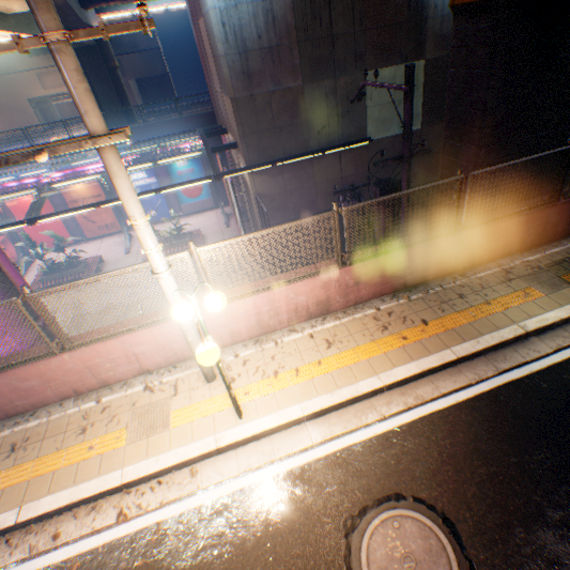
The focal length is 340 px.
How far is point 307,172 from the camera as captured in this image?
55.5ft

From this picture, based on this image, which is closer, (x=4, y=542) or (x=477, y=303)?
(x=4, y=542)

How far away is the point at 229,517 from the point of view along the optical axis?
4579 mm

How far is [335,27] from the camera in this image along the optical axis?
1389cm

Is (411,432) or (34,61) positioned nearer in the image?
(411,432)

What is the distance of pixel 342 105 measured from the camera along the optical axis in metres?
15.6

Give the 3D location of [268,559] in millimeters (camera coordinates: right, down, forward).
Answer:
(-180, 3262, 4122)

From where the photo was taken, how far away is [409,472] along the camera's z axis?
15.0ft

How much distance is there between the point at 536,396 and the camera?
509 cm

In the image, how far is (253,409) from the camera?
5582 millimetres

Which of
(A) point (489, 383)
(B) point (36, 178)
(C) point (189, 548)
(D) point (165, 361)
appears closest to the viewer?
(C) point (189, 548)

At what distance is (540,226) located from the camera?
24.0ft

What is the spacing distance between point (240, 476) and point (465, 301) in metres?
5.19

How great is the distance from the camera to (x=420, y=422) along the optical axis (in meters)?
5.09

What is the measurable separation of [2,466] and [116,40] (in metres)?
45.4

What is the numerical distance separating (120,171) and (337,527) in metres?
5.00

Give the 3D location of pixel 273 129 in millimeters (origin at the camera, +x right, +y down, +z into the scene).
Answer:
(-499, -7018, 15428)

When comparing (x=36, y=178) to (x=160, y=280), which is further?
(x=36, y=178)

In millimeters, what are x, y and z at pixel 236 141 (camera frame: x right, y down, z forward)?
(-2294, -6944, 16609)

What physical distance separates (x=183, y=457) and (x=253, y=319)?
253 centimetres

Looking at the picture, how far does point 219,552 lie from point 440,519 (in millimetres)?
2718

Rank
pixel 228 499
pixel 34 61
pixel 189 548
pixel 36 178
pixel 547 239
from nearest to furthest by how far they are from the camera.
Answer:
pixel 189 548, pixel 228 499, pixel 547 239, pixel 36 178, pixel 34 61

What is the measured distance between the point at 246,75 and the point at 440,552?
15.8 meters
